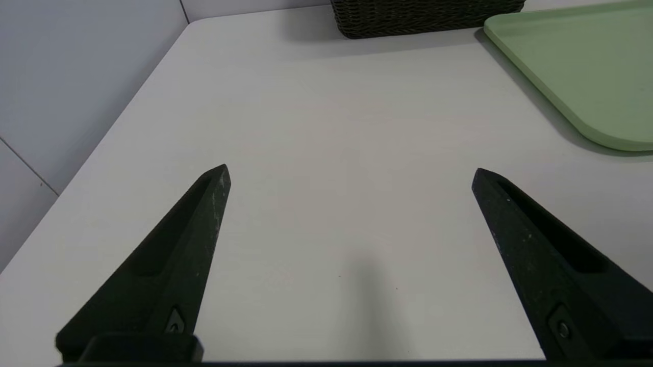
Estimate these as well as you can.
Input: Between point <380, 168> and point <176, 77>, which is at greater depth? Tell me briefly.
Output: My answer is point <176, 77>.
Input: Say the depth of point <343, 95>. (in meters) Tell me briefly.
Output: 0.341 m from the camera.
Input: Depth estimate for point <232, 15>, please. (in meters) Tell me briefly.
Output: The depth is 0.569 m.
